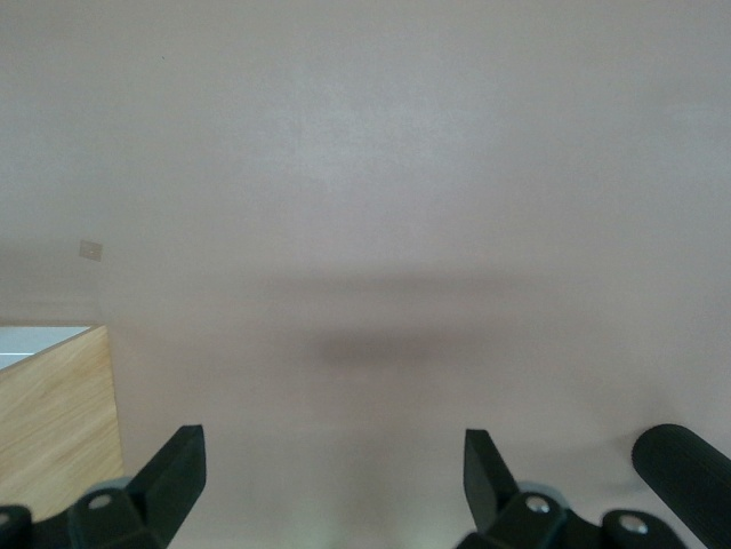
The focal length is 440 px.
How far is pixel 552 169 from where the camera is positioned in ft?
1.792

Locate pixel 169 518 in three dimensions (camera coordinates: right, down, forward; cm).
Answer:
(-5.8, 7.1, 12.8)

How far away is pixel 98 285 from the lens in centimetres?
58.2

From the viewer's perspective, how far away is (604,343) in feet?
1.922

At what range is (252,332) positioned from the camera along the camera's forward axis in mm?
590

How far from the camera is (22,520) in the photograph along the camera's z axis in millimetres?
114

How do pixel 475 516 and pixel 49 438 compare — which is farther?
pixel 49 438

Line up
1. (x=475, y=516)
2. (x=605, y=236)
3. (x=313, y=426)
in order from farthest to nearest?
(x=313, y=426) → (x=605, y=236) → (x=475, y=516)

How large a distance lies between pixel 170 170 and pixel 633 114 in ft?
1.889

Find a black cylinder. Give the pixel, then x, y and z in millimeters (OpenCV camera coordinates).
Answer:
(685, 463), at (390, 230, 538)

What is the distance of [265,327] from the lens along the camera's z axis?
589mm

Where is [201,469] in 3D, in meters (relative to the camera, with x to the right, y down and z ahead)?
(-0.060, 0.069, 0.158)

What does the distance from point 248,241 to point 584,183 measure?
43.0 centimetres

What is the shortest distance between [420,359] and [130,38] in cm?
53.8

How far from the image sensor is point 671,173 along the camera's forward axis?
545 mm

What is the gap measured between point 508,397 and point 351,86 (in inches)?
17.84

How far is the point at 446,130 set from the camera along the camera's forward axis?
54.0cm

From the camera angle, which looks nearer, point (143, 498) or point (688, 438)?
point (143, 498)
